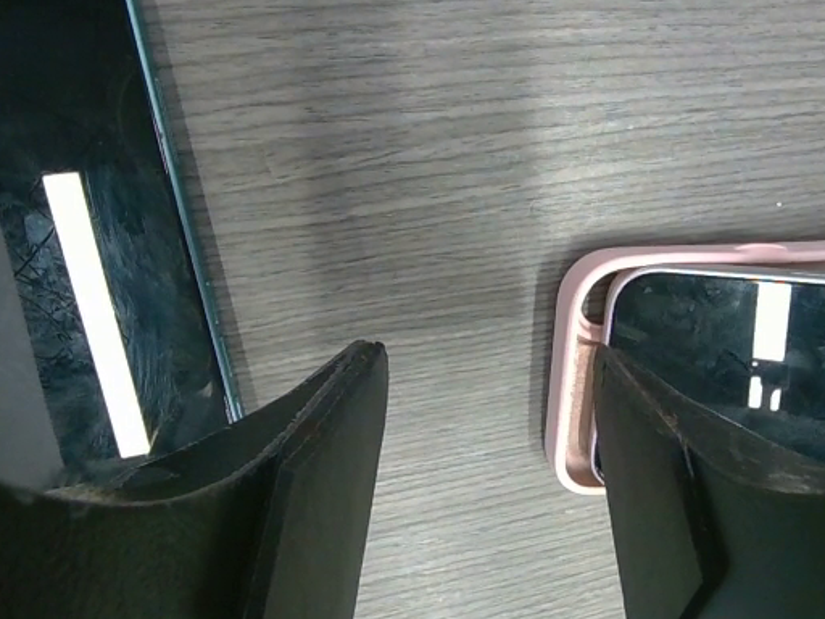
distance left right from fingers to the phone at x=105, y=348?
8.6cm left

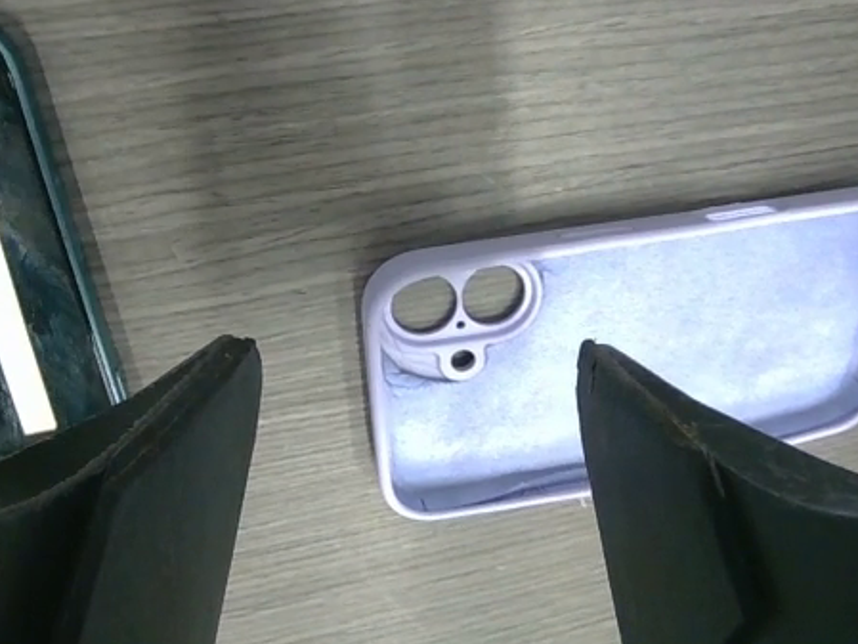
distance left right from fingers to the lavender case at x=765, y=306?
9.6cm right

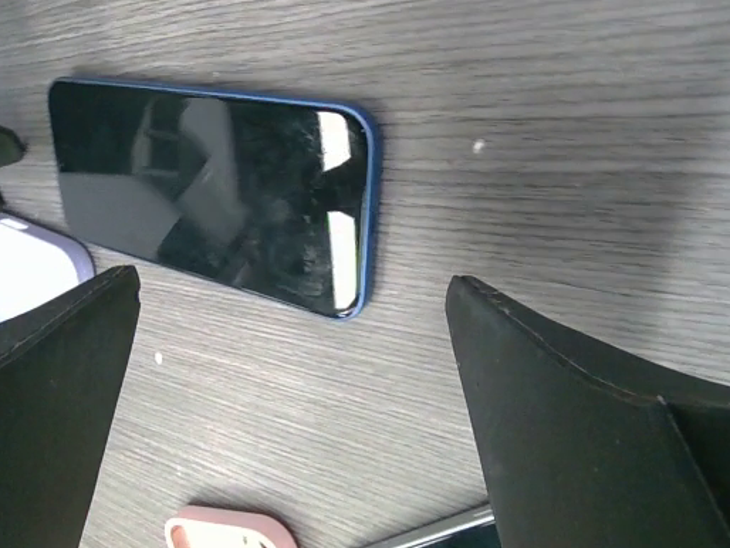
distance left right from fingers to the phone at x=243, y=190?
1.7cm left

